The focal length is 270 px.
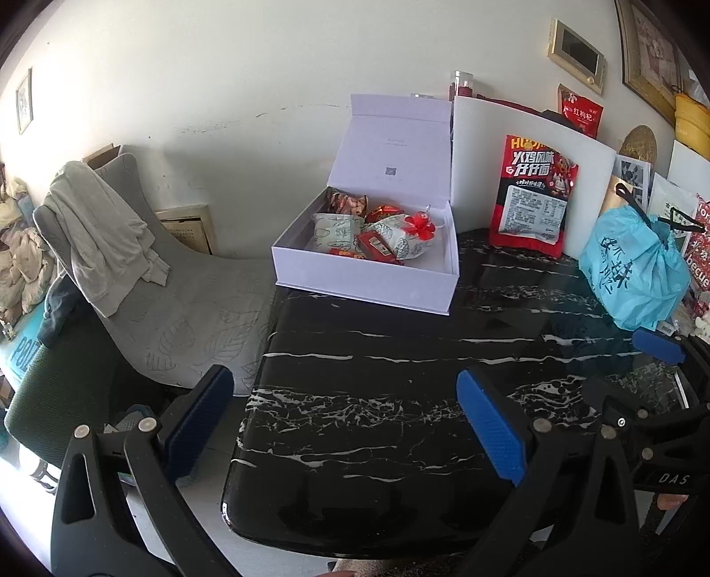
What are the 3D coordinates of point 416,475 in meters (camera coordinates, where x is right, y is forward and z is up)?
(0.057, 0.176, -0.154)

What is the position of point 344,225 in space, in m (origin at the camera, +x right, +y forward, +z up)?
(-0.003, 0.381, 0.084)

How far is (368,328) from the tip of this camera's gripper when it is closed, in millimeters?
172

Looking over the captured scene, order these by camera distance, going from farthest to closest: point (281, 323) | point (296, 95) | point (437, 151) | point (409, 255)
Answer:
1. point (296, 95)
2. point (437, 151)
3. point (409, 255)
4. point (281, 323)

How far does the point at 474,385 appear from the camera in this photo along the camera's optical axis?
0.09 metres

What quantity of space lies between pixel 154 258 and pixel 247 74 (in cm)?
60.8

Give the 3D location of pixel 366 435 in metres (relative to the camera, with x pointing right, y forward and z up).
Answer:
(0.017, 0.207, -0.128)

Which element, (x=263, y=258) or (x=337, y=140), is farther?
(x=263, y=258)

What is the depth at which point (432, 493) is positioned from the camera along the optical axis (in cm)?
16.2

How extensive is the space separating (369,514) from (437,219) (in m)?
0.45

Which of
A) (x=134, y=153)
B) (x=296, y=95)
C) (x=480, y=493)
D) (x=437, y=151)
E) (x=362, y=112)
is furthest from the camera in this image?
(x=134, y=153)

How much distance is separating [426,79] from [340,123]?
0.26m

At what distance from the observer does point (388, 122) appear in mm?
517

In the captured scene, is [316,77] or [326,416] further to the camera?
[316,77]

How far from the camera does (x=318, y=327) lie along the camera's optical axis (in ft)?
0.99

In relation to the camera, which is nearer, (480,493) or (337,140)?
(480,493)

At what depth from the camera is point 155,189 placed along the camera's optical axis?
77.9 centimetres

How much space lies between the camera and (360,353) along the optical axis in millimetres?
275

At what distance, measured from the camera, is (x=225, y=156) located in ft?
2.32

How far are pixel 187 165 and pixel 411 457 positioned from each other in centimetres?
95.3

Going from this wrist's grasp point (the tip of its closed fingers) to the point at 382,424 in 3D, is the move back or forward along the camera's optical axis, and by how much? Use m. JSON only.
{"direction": "forward", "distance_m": 0.083}

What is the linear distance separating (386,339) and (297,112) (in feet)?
2.11

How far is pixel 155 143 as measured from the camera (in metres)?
0.67

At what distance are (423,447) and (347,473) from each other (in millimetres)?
68

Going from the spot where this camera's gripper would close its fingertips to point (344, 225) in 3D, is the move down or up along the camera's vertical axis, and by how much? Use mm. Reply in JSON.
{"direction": "up", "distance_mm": 119}

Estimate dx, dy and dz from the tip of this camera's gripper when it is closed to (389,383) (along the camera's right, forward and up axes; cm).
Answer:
(4.1, 11.6, -6.0)

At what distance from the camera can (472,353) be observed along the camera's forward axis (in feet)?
0.88
